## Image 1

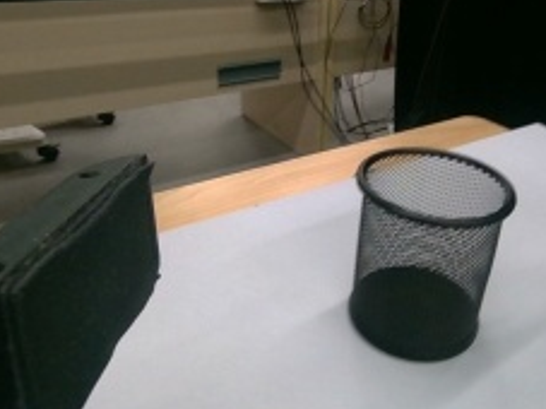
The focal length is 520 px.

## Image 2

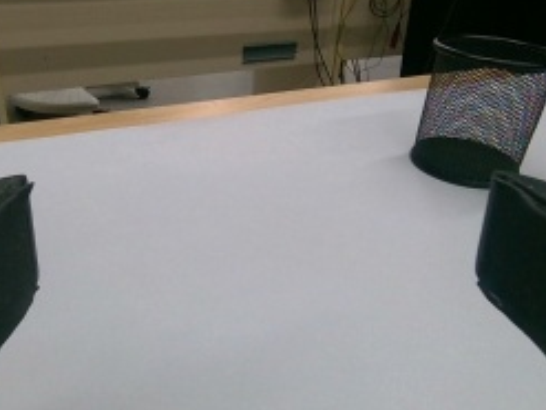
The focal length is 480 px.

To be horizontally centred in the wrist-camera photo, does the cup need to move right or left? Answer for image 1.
left
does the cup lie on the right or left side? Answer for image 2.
right
